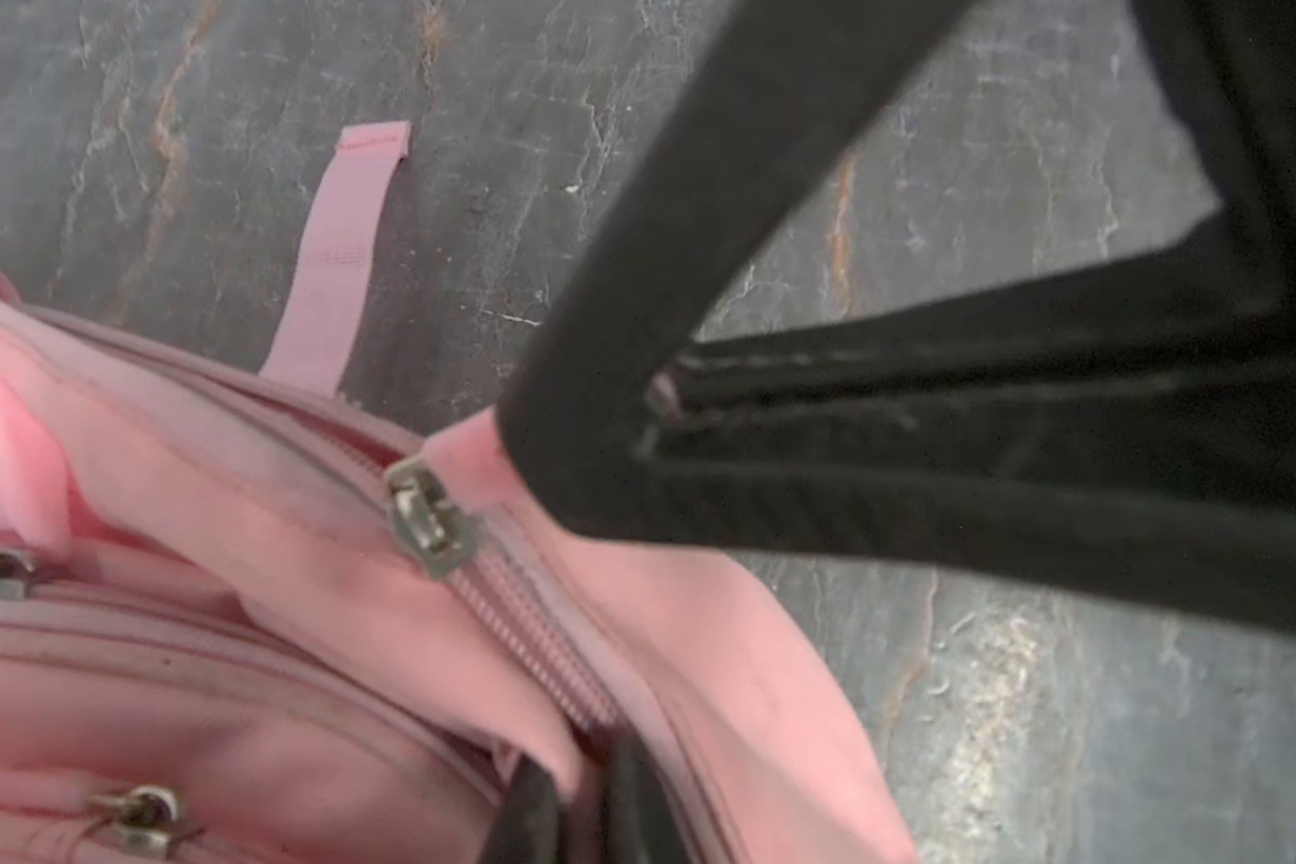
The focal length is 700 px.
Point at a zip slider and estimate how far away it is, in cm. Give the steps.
Location: (428, 522)
Endpoints: (386, 470), (462, 564)
Span in the image = sqrt((462 - 386)**2 + (564 - 470)**2) = 121 px
True span ~ 1.5 cm
Depth = focal length * true span / span in the image = 700 * 1.5 / 121 = 8.7 cm
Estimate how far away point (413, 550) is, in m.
0.088
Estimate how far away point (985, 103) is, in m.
0.246
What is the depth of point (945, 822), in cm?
18.2
